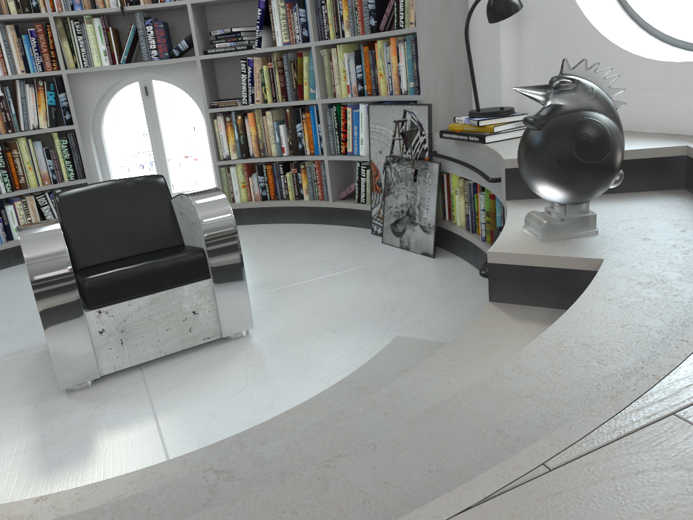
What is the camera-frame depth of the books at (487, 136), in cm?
310.0
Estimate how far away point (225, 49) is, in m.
4.427
